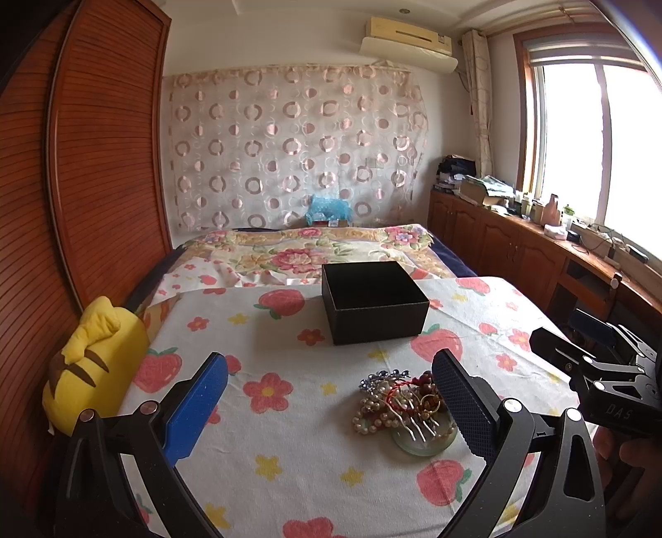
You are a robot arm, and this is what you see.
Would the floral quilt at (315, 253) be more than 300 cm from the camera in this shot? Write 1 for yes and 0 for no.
0

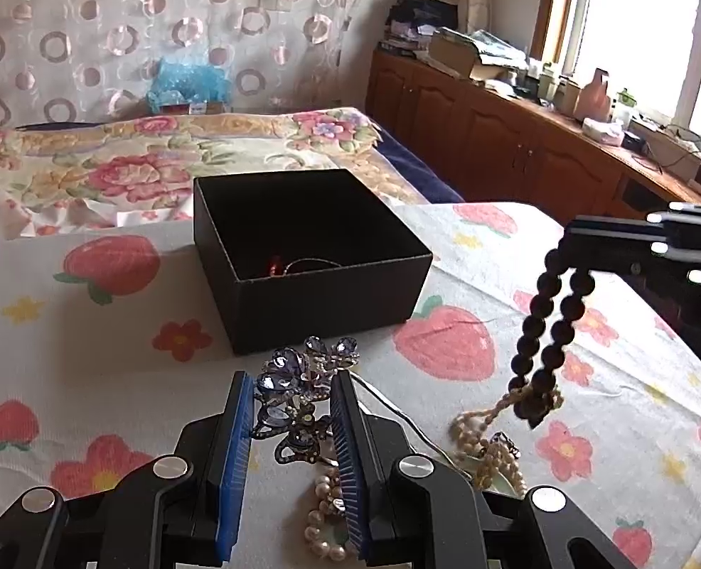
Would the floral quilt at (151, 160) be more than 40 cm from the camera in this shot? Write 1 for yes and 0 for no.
1

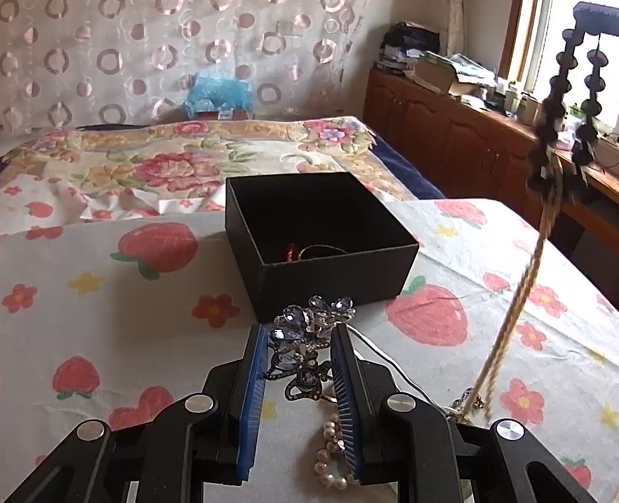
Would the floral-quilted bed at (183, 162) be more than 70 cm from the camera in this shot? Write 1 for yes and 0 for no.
1

